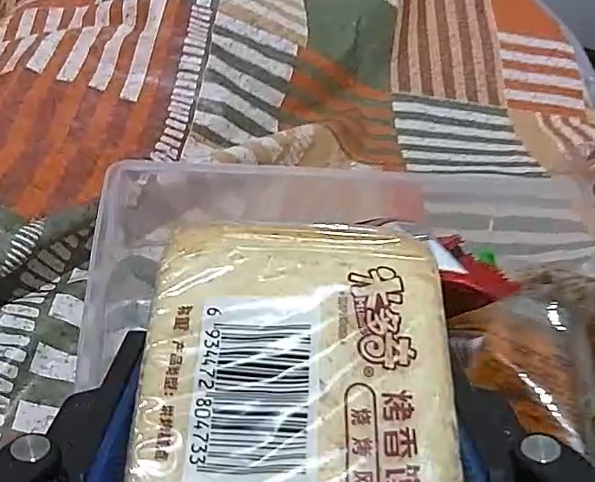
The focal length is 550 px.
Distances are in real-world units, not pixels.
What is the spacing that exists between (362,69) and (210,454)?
472 millimetres

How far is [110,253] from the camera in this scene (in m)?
0.16

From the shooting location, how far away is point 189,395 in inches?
3.45

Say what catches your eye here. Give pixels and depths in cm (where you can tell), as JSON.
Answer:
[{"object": "clear box", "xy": [127, 198]}, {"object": "wrapped toast pack", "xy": [297, 385], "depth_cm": 8.9}]

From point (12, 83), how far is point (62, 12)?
114 millimetres

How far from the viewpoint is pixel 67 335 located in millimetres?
204

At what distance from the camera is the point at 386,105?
0.50m

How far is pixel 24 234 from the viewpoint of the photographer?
0.20 metres

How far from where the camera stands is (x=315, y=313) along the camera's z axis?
0.10 metres

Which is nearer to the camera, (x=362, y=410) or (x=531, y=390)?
(x=362, y=410)

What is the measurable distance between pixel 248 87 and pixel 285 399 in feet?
1.19

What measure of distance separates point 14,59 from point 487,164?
387mm

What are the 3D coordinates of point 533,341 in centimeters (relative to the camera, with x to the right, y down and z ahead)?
(7.6, 3.4, 16.4)

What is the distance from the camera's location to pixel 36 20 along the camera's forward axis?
0.39m

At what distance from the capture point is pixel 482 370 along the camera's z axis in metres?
0.16

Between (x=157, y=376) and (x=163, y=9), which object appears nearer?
(x=157, y=376)

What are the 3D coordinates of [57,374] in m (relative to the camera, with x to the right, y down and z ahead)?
(-0.093, 0.053, 0.194)

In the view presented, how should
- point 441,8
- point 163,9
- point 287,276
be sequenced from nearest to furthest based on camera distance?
point 287,276, point 163,9, point 441,8
